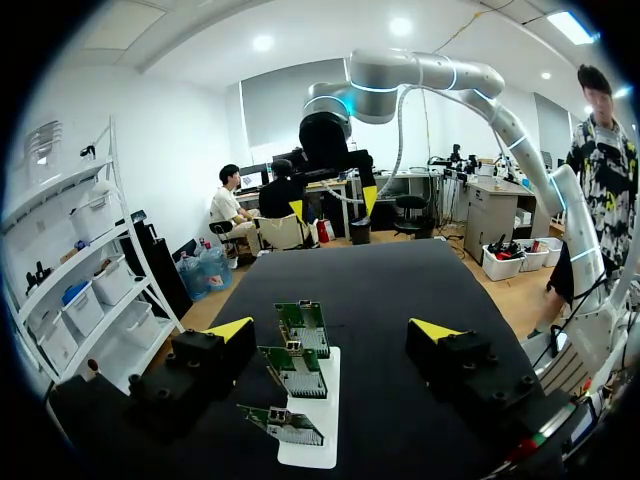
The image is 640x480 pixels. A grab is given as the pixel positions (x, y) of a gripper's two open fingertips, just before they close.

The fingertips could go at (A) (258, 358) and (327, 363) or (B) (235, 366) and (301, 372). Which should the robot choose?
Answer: A

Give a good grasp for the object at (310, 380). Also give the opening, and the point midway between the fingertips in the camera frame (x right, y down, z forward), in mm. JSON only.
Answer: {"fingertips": [[260, 362], [324, 359]], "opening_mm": 77, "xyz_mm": [-44, 135, 211]}

